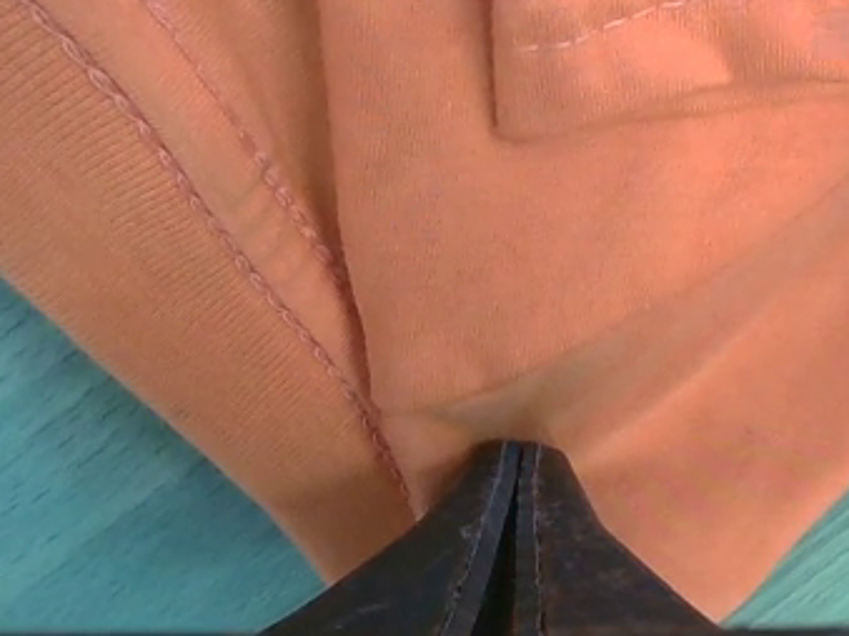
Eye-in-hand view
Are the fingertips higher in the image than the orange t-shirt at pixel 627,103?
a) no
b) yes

a

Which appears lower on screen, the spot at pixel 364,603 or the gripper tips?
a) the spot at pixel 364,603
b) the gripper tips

a

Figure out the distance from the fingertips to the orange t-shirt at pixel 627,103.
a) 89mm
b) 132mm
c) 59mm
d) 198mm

c

